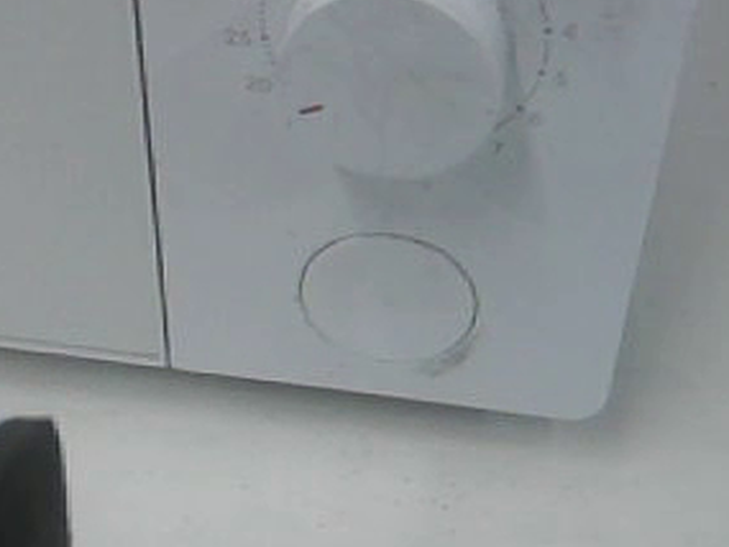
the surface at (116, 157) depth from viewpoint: 24.2 cm
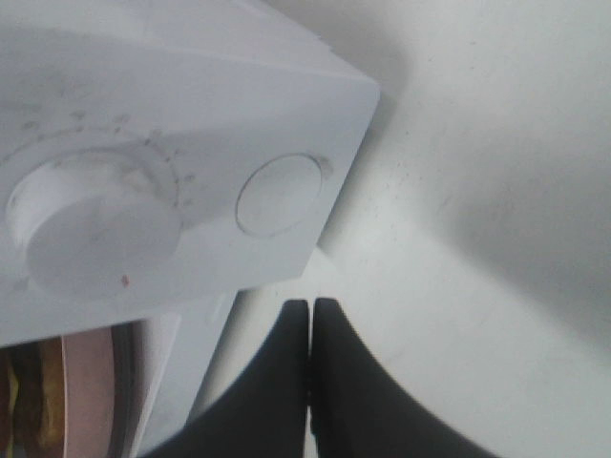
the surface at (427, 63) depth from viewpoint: 17.0 cm
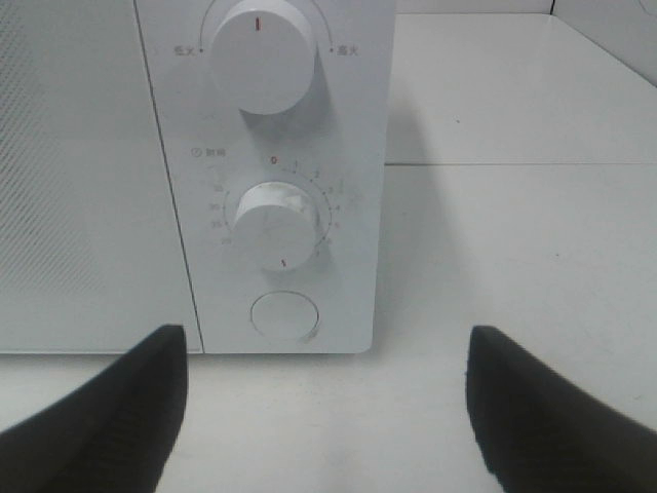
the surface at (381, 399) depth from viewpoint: 28.0 cm
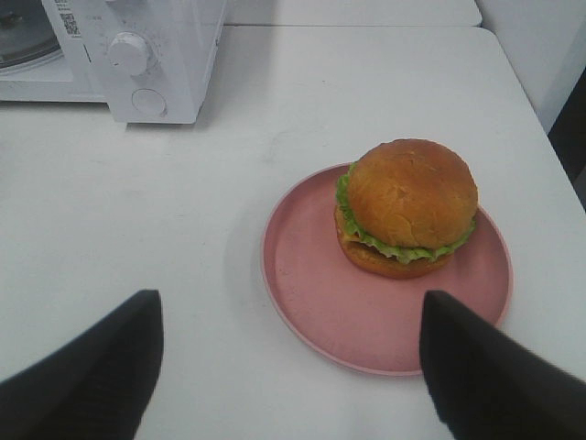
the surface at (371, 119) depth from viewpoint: 54.6 cm
